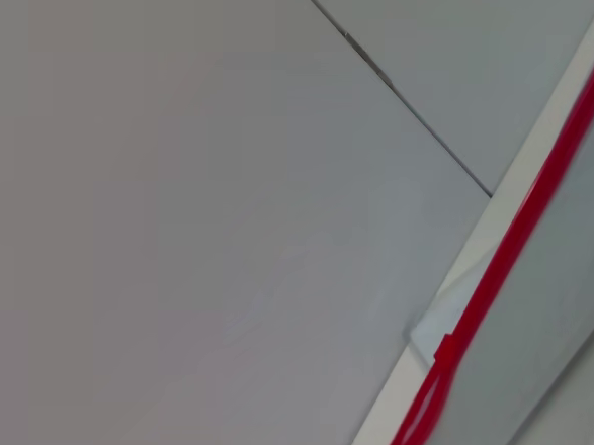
Question: Is the point at (106,114) nearer the camera than the point at (370,277) is?
Answer: yes

Question: Work out how far the point at (51,417) is from the camera's viewpoint. (Unit: m)
Answer: about 0.316 m

Question: Is distance camera to the point at (245,21) smaller than 0.2 m?
Answer: no

Question: Depth of the point at (93,247) from the viewer, in m?
Answer: about 0.323 m

